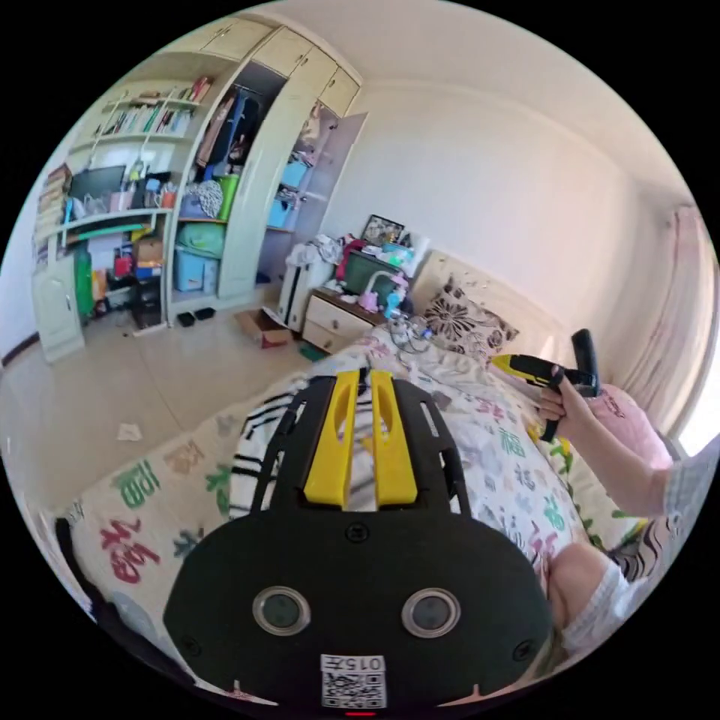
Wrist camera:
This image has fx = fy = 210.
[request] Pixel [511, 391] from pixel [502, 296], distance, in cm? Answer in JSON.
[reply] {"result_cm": 68.6}
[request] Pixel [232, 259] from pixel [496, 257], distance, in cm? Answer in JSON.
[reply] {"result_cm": 203.5}
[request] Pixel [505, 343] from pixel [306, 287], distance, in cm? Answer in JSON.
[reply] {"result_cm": 141.0}
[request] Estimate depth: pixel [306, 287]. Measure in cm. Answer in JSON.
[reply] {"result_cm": 138.2}
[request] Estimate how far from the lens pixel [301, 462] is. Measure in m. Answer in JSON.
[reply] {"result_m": 0.069}
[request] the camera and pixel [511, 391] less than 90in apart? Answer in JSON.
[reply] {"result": true}
